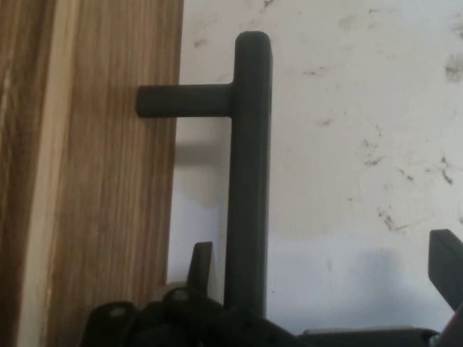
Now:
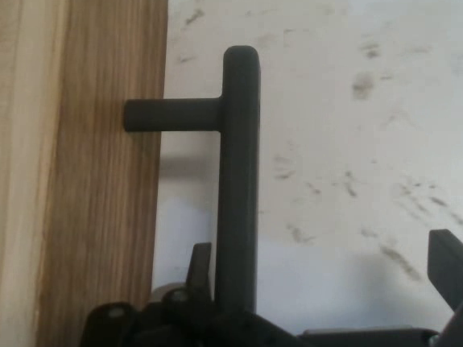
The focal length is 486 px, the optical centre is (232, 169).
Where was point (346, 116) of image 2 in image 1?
[440, 99]
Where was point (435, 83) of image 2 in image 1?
out of view
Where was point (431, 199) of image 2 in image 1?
out of view
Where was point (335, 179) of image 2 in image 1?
[429, 165]
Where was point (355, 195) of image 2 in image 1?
[451, 182]
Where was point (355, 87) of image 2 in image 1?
[449, 69]
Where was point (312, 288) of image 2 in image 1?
[405, 278]
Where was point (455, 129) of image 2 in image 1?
out of view
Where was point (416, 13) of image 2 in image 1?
out of view
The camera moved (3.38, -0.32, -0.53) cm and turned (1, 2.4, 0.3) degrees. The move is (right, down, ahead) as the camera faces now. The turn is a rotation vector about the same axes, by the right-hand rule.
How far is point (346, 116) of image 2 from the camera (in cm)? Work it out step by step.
Match in image 1: (440, 99)
Lens distortion: small
With the camera's turn undone = (440, 99) rotated by (-1, -2.4, -0.3) degrees = (416, 108)
Disparity in x = 416 − 346 = 70 px
Pixels from centre = 416 − 232 = 184 px
Depth = (focal length × move right − pixels from centre × move ahead) ÷ disparity = (486 × 3.38 − 184 × (-0.53)) ÷ 70 = (1642.68 − (-97.52)) ÷ 70 = 1740.2 ÷ 70 = 24.9 cm
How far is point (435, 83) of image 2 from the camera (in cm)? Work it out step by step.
Match in image 1: out of view, so can't triangulate
Depth by eye ≈ 25.3 cm
